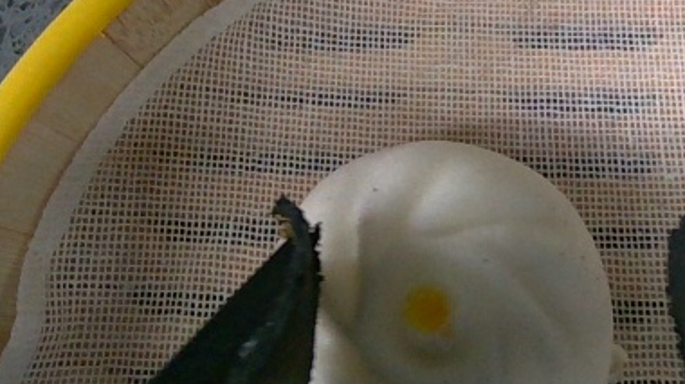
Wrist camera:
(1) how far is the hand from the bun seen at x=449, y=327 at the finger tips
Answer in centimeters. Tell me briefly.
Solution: The gap between the jaw tips and the bun seen at x=449, y=327 is about 1.1 cm.
